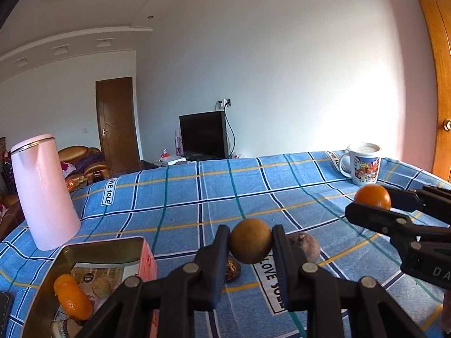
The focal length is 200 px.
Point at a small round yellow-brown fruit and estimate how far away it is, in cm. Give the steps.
Position in the image: (251, 236)
Edge pixels: (250, 218), (250, 264)
Span in the image = 264 - 218 = 46 px
Physical span ~ 2.7 cm
Distance from the camera = focal length * physical span / span in the image = 200 * 2.7 / 46 = 11.7 cm
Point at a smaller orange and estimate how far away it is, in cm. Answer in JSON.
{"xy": [374, 195], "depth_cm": 13.4}
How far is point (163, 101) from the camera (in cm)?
263.8
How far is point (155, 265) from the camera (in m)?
0.221
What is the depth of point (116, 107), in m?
3.282
